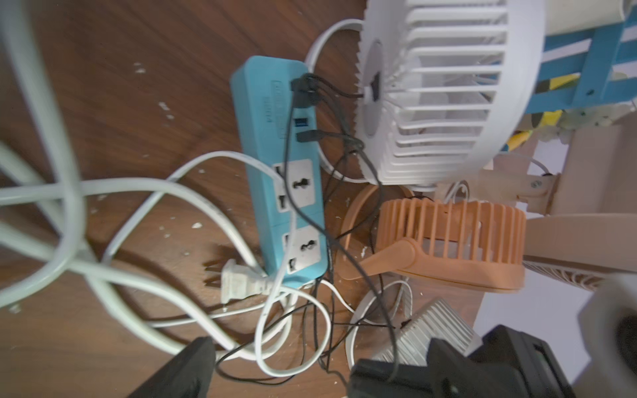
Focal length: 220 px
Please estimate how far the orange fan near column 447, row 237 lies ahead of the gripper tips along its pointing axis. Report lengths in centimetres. 8.2 cm.
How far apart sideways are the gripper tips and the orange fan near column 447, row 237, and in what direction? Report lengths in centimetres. Right by 10.1 cm.
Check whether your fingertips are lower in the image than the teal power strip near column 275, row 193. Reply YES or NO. YES.
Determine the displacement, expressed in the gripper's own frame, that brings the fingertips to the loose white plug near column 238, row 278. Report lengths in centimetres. Left by 6.1 cm / down by 3.6 cm / forward by 6.7 cm.
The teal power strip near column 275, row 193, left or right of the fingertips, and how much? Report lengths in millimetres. Left by 32 mm.
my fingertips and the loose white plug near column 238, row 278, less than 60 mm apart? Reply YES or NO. NO.
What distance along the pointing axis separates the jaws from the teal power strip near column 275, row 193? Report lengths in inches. 3.7 in.
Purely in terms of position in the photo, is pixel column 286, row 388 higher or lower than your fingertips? Lower.
